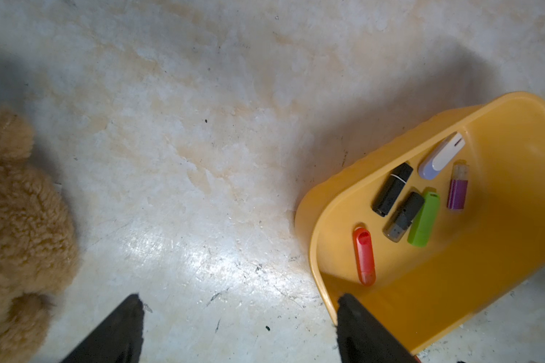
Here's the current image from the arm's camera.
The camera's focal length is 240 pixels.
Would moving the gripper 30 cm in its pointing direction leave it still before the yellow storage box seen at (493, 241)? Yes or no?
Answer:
no
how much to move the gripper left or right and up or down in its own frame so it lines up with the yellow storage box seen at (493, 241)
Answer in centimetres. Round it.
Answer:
25 cm right, 9 cm down
